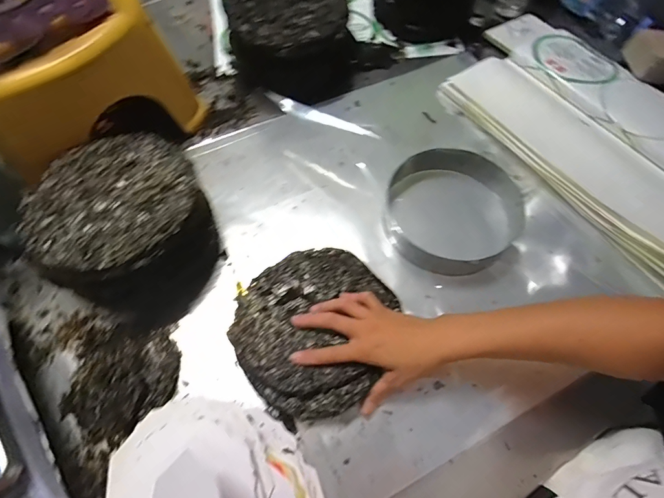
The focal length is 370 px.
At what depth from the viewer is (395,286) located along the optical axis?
517 millimetres

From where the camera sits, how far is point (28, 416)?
389 millimetres

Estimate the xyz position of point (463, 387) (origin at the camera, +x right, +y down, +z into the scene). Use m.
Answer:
(0.158, 0.168, 0.447)

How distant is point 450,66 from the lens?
721 millimetres

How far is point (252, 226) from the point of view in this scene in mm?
571

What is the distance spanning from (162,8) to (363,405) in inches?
34.30

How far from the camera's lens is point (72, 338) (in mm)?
479

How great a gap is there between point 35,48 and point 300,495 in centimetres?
59.6

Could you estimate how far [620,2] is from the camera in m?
0.860

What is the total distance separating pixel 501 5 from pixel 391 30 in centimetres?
29.0

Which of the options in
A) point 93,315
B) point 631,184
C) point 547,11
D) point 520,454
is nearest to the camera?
point 520,454

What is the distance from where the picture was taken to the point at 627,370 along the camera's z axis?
1.150 ft

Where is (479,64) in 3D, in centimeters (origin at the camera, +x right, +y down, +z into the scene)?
(28.6, -35.8, 71.9)

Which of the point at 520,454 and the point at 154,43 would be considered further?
the point at 154,43

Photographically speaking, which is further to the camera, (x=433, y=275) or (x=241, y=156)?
(x=241, y=156)

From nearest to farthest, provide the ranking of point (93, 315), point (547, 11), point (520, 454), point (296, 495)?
point (296, 495) < point (520, 454) < point (93, 315) < point (547, 11)

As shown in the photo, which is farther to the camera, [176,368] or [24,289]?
[24,289]

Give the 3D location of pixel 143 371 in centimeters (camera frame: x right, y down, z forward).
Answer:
(-22.7, 14.8, 44.5)

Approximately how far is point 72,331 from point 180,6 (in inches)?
29.51

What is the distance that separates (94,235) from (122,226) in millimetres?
31

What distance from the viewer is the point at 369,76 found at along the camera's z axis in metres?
0.759

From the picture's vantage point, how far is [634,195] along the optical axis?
2.087 feet

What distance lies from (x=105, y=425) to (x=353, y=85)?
0.658m
